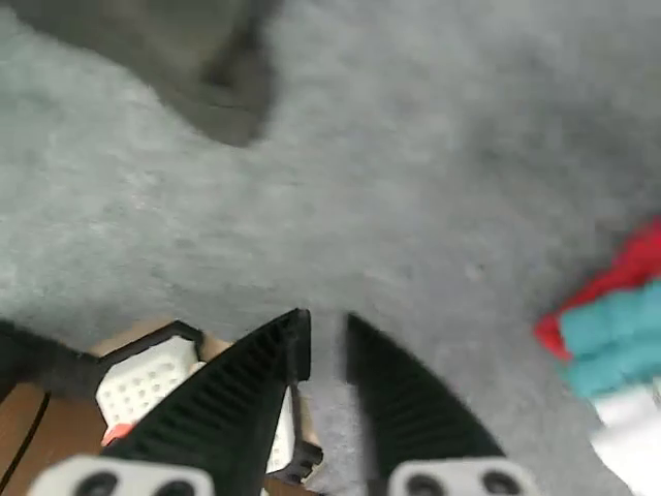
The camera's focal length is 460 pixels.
Next: depth of the spot at (x=17, y=270) minus depth of the spot at (x=605, y=308).
Options: 1.9 cm | 3.7 cm
Answer: 3.7 cm
Next: depth of the spot at (x=363, y=309) minus depth of the olive shirt located at (x=177, y=62).
Options: 10.3 cm | 5.1 cm
Answer: 5.1 cm
Next: depth of the spot at (x=187, y=348) minus depth of the spot at (x=442, y=390).
Options: 13.8 cm | 41.9 cm | 24.1 cm | 7.9 cm
Answer: 13.8 cm
Quick one: depth of the spot at (x=131, y=48)?
Options: 17.0 cm | 34.3 cm | 69.2 cm | 139.7 cm
Answer: 17.0 cm
Tell me the distance from the viewpoint to the spot at (x=561, y=101).
Options: 56.4 cm | 16.8 cm | 30.8 cm
Answer: 16.8 cm
